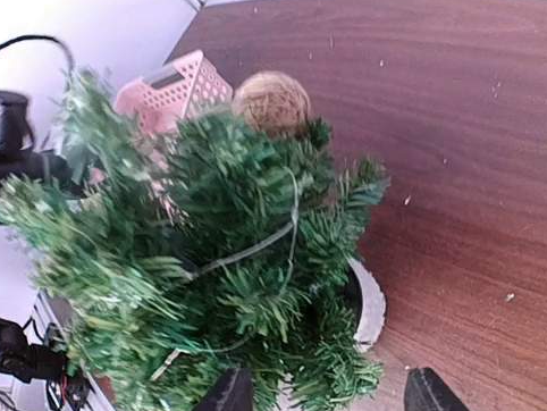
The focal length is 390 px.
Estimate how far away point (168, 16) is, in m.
0.749
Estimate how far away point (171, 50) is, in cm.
72.4
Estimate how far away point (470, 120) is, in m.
0.356
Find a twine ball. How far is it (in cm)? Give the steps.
Position in the image: (272, 101)
Opposite edges: (240, 86), (307, 120)
Apparent size = sqrt((307 - 240)^2 + (120 - 86)^2) = 75 px
Real size ≈ 4.8 cm
Distance = focal length * real size / apparent size = 390 * 4.8 / 75 = 25.0 cm
